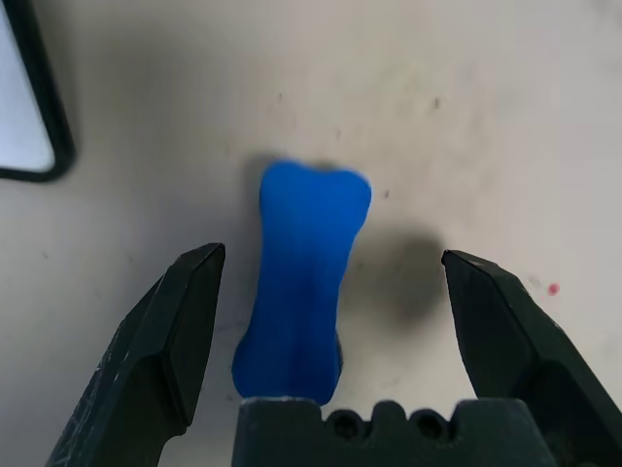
How far is the point at x=131, y=388 away from the blue eraser near x=300, y=292?
=> about 60mm
How far is the point at x=303, y=237 away from the point at x=486, y=277?
=> about 53mm
How far is the point at x=23, y=80 away from the point at x=358, y=81?
=> about 103mm
How far is the point at x=252, y=413 away from the point at x=198, y=338?
=> about 39mm
